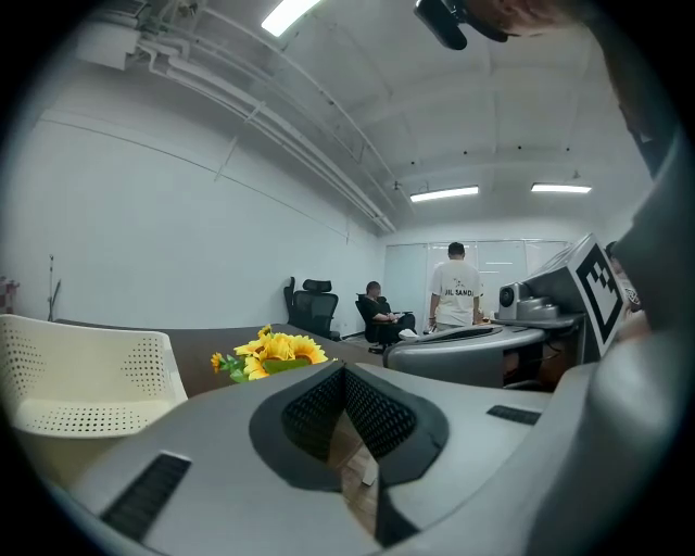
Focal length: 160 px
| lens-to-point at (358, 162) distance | 2.34 m |
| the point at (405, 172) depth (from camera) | 2.75 m |
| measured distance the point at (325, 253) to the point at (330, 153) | 1.72 m |
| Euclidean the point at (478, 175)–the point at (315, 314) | 3.77 m |
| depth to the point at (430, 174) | 2.51 m |
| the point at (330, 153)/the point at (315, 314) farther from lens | The point at (330, 153) |
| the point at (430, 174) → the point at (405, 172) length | 0.48 m |
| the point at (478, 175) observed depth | 2.36 m |
